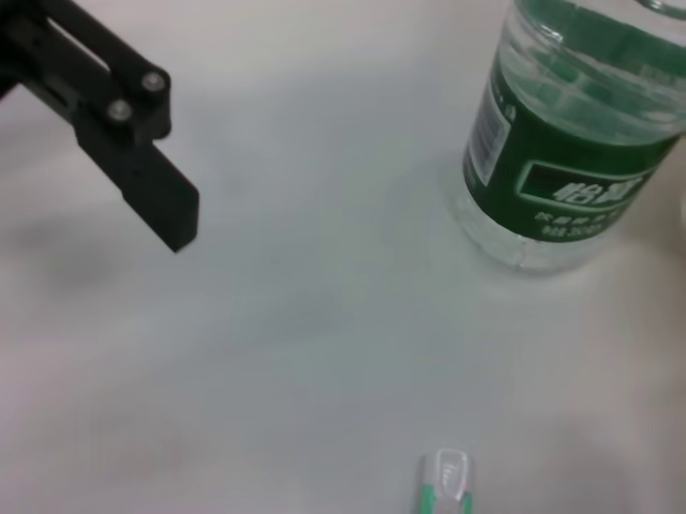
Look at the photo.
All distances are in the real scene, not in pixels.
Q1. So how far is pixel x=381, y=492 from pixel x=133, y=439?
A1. 3.2 inches.

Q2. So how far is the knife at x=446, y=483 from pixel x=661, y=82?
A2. 4.9 inches.

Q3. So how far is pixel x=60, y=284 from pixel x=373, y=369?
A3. 4.5 inches.

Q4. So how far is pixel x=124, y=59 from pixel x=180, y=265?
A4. 4.3 inches.

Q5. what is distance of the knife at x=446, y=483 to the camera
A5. 7.7 inches.

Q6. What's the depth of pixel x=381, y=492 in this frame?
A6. 8.0 inches.

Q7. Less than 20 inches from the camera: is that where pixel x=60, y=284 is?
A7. Yes.

